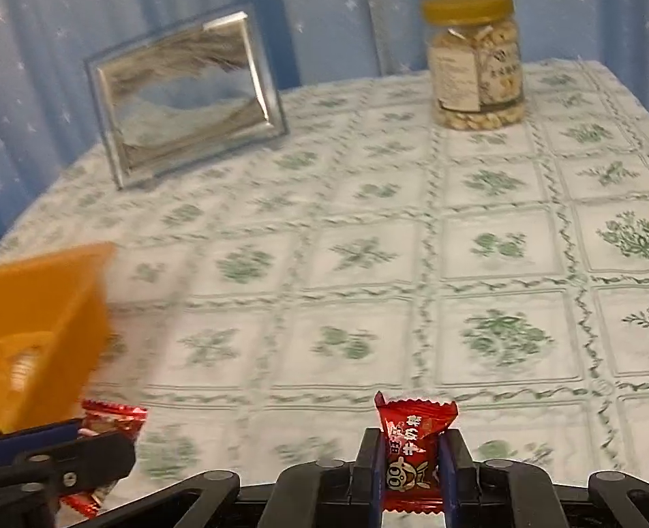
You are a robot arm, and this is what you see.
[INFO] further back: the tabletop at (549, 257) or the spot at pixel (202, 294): the spot at pixel (202, 294)
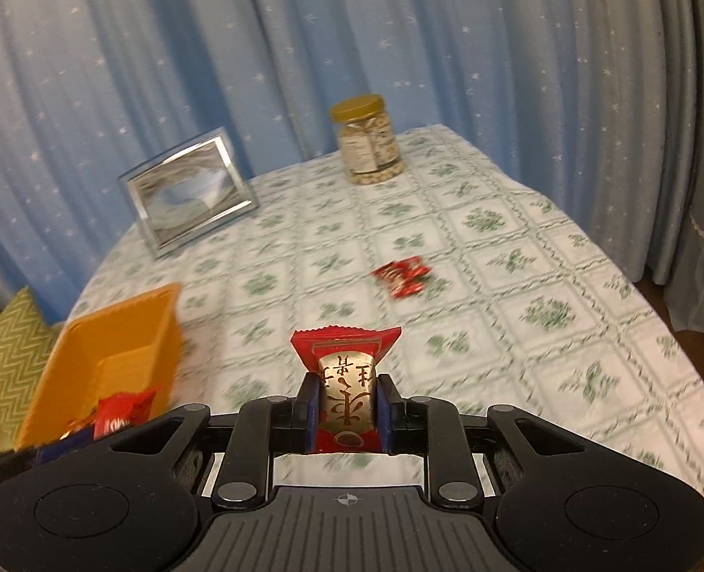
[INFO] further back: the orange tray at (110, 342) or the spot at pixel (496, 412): the orange tray at (110, 342)
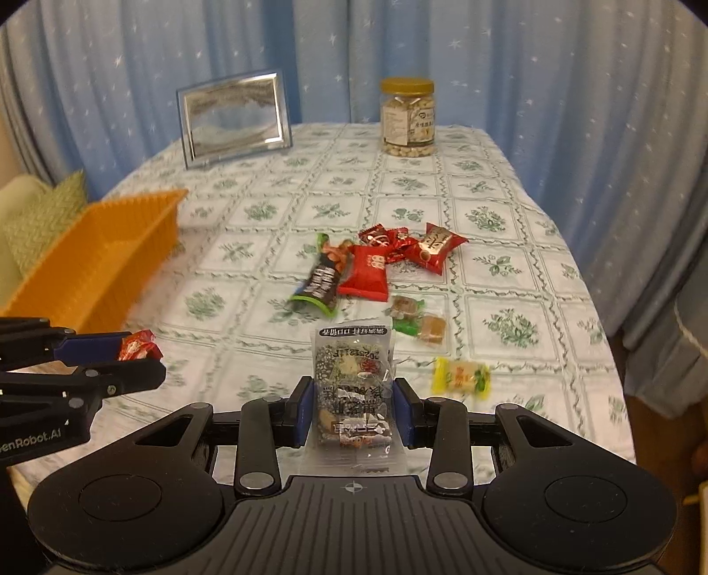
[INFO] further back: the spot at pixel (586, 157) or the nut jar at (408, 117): the spot at pixel (586, 157)
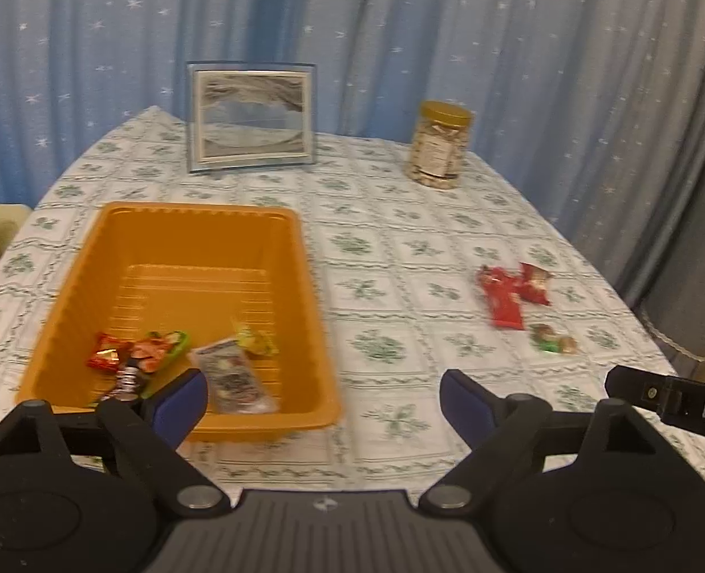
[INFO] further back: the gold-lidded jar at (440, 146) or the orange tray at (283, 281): the gold-lidded jar
